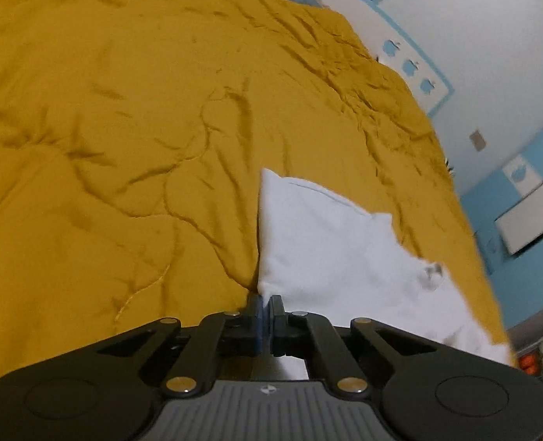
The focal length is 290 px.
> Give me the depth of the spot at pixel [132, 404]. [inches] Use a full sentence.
The spot at pixel [132, 404] appears at a camera distance of 2.0 in.
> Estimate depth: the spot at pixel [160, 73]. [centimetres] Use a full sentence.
From the lens, the spot at pixel [160, 73] is about 25.0 cm away.
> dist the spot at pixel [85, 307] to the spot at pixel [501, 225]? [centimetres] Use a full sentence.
The actual distance between the spot at pixel [85, 307] and the spot at pixel [501, 225] is close to 215.0 cm.
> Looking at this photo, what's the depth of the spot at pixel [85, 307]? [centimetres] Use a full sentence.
The spot at pixel [85, 307] sits 9.9 cm from the camera.
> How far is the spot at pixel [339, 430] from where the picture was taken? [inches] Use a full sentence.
The camera is separated from the spot at pixel [339, 430] by 1.8 in.
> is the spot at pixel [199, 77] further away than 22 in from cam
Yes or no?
no
